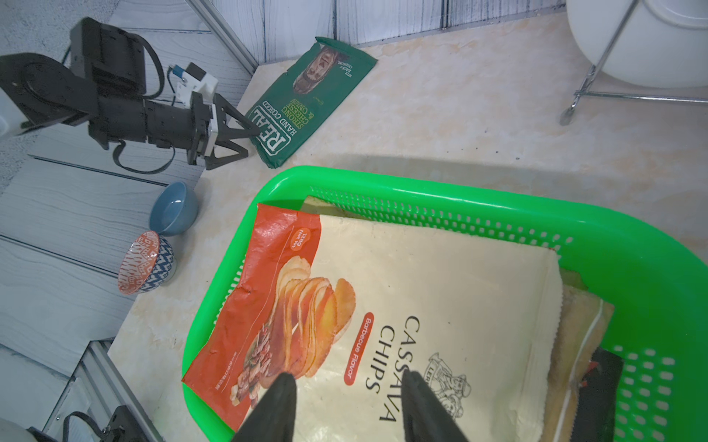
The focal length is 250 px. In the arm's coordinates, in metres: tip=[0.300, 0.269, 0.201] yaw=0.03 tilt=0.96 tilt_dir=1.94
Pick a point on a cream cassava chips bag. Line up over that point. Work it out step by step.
Cream cassava chips bag: at (357, 300)
Spot straight below the gripper: (431, 363)
Offset right in the picture ≈ -0.037 m
Offset up in the picture ≈ 0.045 m
Picture right, in the arm's axes = (cos(yaw), sin(yaw)) = (cos(0.03), sin(0.03)) = (1.000, 0.030)
Picture up, in the arm's axes = (-sin(yaw), cos(yaw)) = (-0.030, 1.000)
Move = offset right × picture right + offset up × picture up = -0.037 × (1.000, 0.030) + 0.045 × (-0.030, 1.000) = (-0.038, 0.044) m
Goal = tip + move = (0.300, 0.269) + (-0.038, 0.044) = (0.262, 0.313) m
Distance to move = √((-0.038)² + 0.044²) = 0.058 m
Lined up already (within 0.02 m)? 0.058 ≥ 0.02, so no
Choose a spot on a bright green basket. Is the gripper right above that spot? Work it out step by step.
Bright green basket: at (632, 264)
Spot straight below the gripper: (431, 363)
Offset right in the picture ≈ 0.135 m
Offset up in the picture ≈ 0.053 m
Picture right, in the arm's axes = (cos(yaw), sin(yaw)) = (cos(0.03), sin(0.03)) = (1.000, 0.030)
Picture up, in the arm's axes = (-sin(yaw), cos(yaw)) = (-0.030, 1.000)
Move = offset right × picture right + offset up × picture up = 0.135 × (1.000, 0.030) + 0.053 × (-0.030, 1.000) = (0.133, 0.057) m
Goal = tip + move = (0.300, 0.269) + (0.133, 0.057) = (0.433, 0.326) m
Distance to move = √(0.133² + 0.057²) = 0.145 m
Lined up (within 0.02 m)? 0.145 ≥ 0.02, so no
